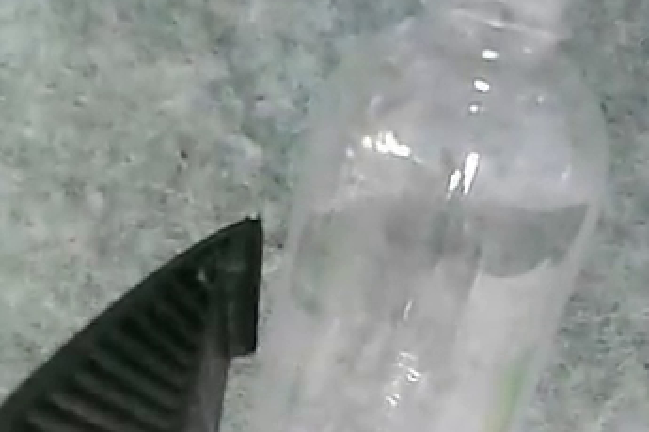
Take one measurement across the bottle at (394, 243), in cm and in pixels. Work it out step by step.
True size ≈ 5.2 cm
Opposite edges: (291, 219), (573, 285)
Apparent size = √((573 − 291)² + (285 − 219)²) = 290 px
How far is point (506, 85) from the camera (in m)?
0.13
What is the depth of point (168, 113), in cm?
14.3
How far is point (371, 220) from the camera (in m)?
0.14
